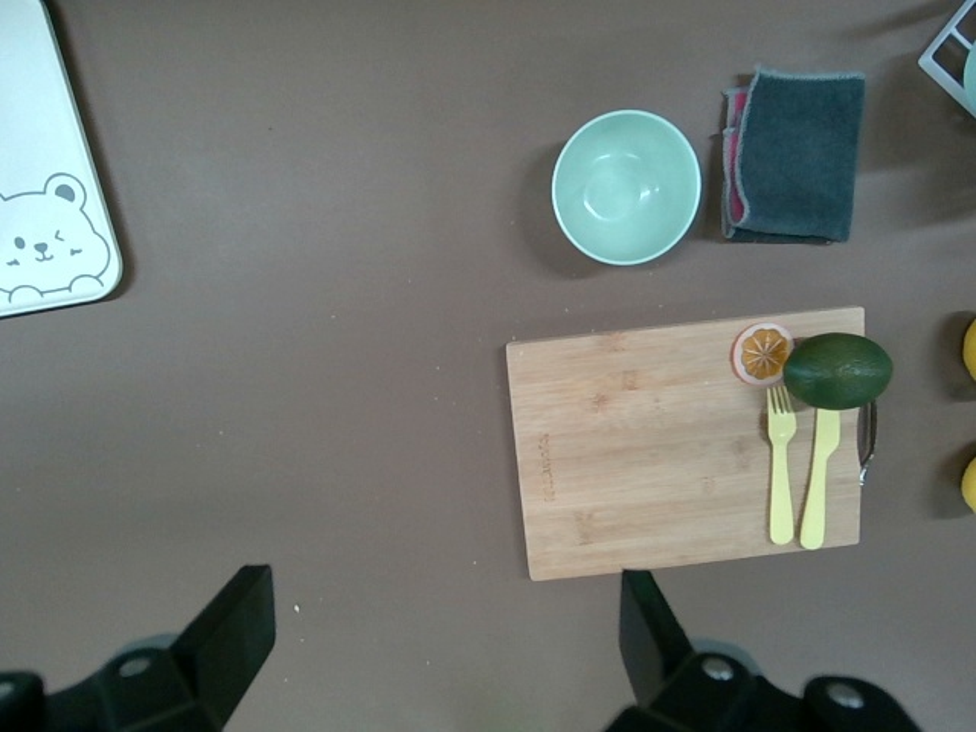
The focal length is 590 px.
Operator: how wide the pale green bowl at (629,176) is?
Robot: about 4.7 in
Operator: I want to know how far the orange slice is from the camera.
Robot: about 21.1 in
